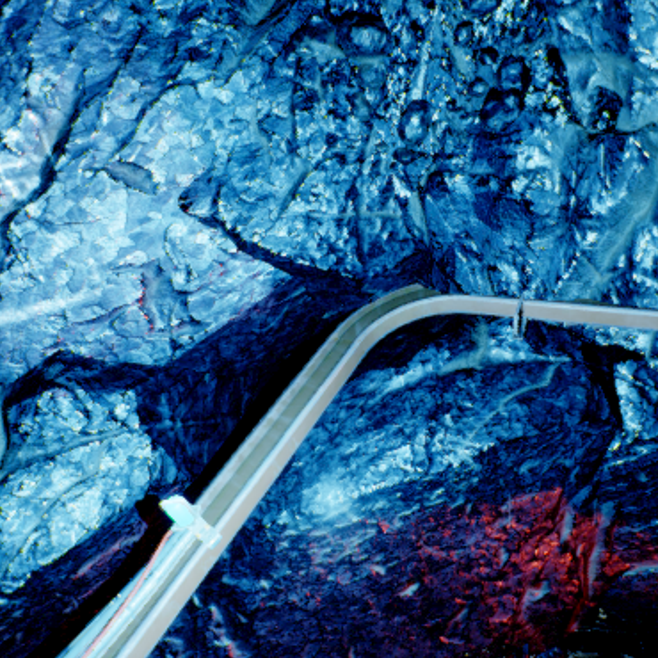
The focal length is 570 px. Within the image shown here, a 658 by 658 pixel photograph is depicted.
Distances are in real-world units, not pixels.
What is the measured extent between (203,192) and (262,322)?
786 mm

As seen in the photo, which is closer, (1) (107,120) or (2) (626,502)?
(1) (107,120)

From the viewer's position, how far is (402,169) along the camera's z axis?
118 inches

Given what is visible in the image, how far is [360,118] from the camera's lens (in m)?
2.88

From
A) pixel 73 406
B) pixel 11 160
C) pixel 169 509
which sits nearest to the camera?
pixel 169 509

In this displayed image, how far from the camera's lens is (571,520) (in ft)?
10.2

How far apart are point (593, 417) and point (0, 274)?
2.95 m

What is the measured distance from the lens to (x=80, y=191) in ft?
8.93

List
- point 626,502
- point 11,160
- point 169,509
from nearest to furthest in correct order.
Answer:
point 169,509
point 11,160
point 626,502

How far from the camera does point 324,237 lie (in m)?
3.02

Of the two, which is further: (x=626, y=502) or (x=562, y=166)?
(x=626, y=502)

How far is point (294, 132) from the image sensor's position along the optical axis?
2865 millimetres

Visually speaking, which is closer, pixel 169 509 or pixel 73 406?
pixel 169 509

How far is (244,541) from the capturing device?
9.70ft

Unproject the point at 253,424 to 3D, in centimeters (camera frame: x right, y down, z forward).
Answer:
(-43, 56, 350)

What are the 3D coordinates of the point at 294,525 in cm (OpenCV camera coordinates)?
(-15, 97, 288)

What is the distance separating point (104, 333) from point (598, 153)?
8.35 feet

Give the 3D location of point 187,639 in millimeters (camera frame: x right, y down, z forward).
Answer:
(-718, 1622, 3134)

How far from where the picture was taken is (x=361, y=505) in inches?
113

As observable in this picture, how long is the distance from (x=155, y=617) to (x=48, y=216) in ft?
5.81

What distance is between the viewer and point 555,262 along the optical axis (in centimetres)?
287

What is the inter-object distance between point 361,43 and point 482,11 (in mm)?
567

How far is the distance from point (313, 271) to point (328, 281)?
135 mm
